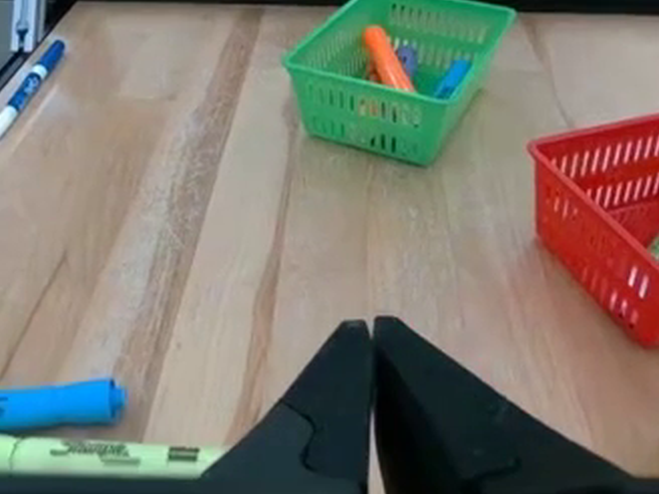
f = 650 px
Q: Compare the spot at <422, 474> with the spot at <31, 241>: which one is closer to the camera?
A: spot at <422, 474>
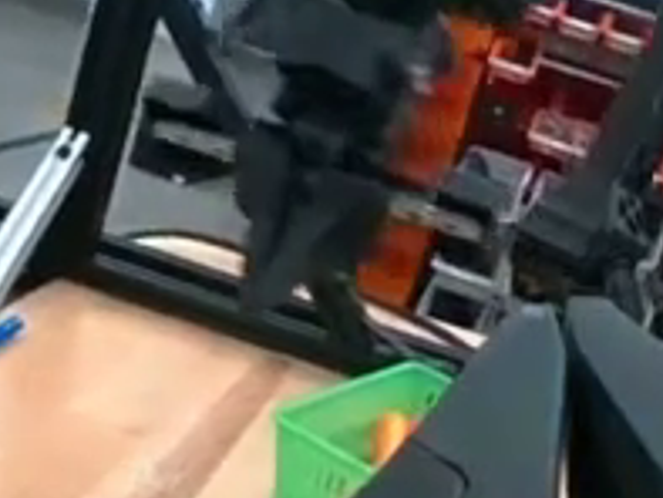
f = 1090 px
Q: Compare the spot at <311, 48> with the spot at <267, 398>: which one is closer to the camera?
A: spot at <311, 48>
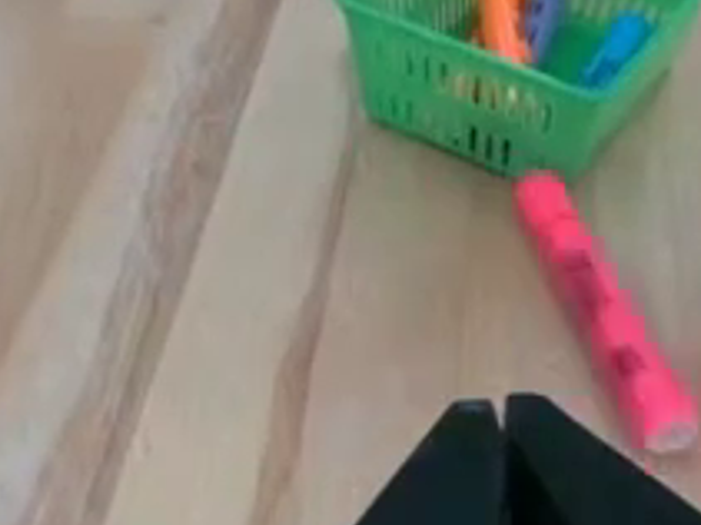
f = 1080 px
Q: Compare the spot at <553, 247> with the spot at <563, 61>: which one is closer to the camera?
A: spot at <553, 247>
